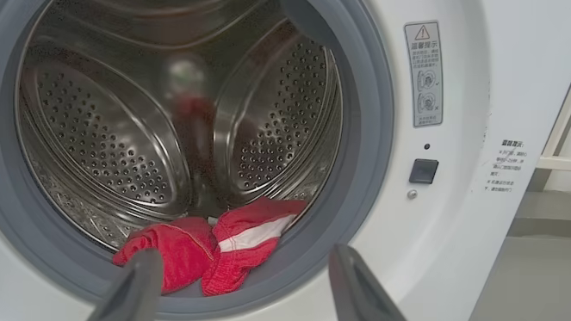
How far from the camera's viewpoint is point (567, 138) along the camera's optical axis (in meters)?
1.614

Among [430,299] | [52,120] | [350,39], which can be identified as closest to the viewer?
[350,39]

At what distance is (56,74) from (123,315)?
2.168 ft

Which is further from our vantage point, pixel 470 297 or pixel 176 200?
pixel 176 200

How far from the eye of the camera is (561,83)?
14.21 inches

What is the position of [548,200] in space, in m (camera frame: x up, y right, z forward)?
(-0.154, 0.990, 1.650)

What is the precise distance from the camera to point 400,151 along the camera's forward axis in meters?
0.370

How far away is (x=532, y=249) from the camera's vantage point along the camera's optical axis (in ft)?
4.552

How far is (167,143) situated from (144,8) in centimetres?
20.3

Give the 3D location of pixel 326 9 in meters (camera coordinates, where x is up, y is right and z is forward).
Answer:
(0.104, 0.028, 0.314)

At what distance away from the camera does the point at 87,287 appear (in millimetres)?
345

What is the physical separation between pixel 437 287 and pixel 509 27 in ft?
0.760

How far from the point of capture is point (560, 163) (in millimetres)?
1622

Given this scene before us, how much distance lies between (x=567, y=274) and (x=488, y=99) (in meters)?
1.201

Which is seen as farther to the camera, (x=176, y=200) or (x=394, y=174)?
(x=176, y=200)

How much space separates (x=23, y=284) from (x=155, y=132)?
0.379 m

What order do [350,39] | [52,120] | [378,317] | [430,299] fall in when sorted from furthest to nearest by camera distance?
[52,120], [430,299], [350,39], [378,317]

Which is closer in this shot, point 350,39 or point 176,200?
point 350,39

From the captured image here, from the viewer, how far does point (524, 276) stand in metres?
1.208

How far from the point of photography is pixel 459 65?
352 mm

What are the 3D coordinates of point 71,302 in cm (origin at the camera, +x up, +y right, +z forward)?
(-12.8, -19.3, 34.8)

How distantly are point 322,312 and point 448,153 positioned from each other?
19.2 centimetres

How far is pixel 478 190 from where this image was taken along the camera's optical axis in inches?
14.87
